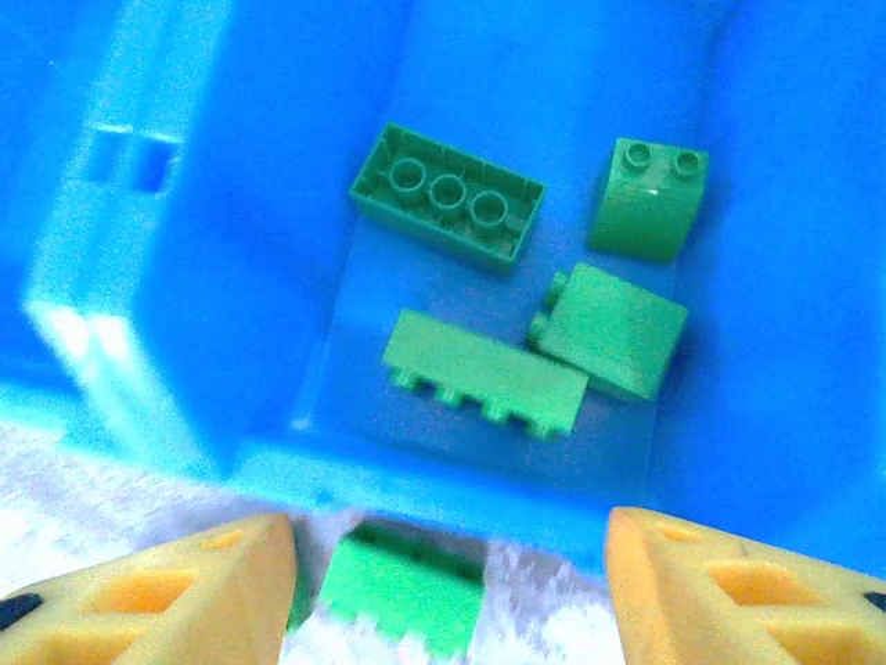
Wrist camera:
**Question:** The blue bin @ (213, 290) stays still: does the gripper need to go right to line up with it?
**Answer:** Nope.

**Question:** Does the gripper's pointing line pass within 5 cm of the green lego @ (445, 197)?
**Answer:** Yep.

**Question:** The blue bin @ (213, 290): which way does the green brick @ (512, 381) have to move to get there, right or left?
**Answer:** Left.

**Question:** The green brick @ (512, 381) won't move. To reach it, does the green lego @ (445, 197) go up or down in the image?
**Answer:** Down.

**Question:** Looking at the green lego @ (445, 197), would the blue bin @ (213, 290) have to come closer to the camera or go farther from it to end up there?
**Answer:** Farther.

**Question:** Would a 4 cm advance along the gripper axis move the fingertips beyond the level of the green brick @ (512, 381)?
**Answer:** Nope.

